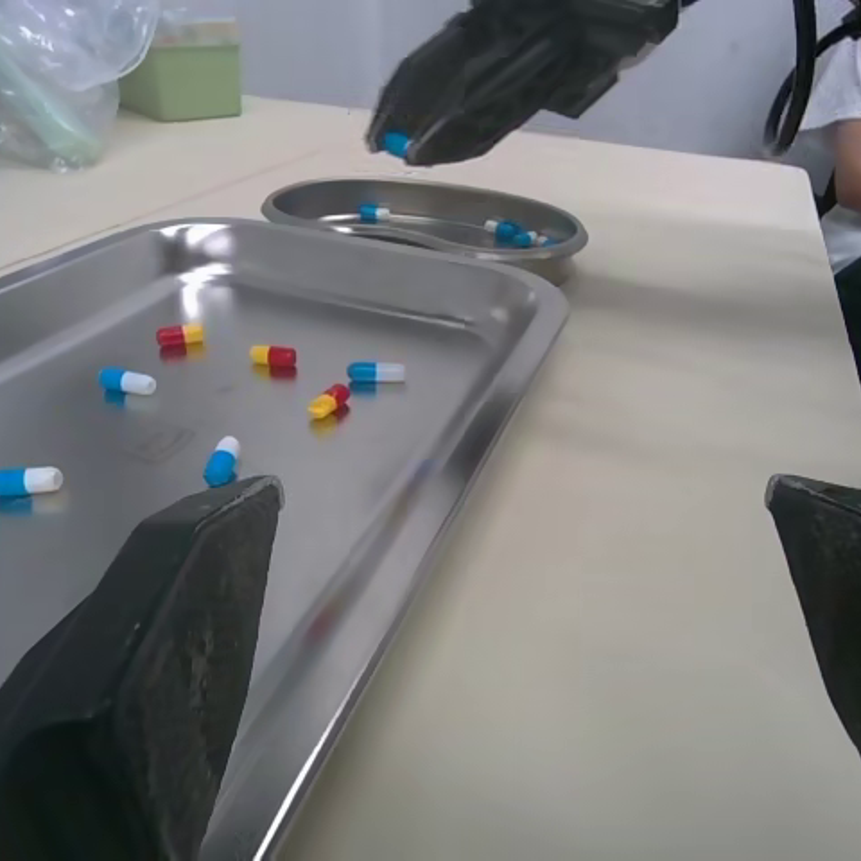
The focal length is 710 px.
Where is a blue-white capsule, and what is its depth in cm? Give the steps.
Pixel: (112, 377)
Endpoints: (99, 377), (155, 386)
Size in the image = √((155 − 99)² + (386 − 377)²) = 57 px
Actual size ≈ 2.1 cm
Distance from the camera = focal length × actual size ÷ size in the image = 710 × 2.1 ÷ 57 = 26.2 cm
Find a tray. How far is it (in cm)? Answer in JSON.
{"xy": [438, 216], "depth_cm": 43.7}
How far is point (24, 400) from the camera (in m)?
0.25
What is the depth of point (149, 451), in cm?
22.6
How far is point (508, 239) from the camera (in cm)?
41.1
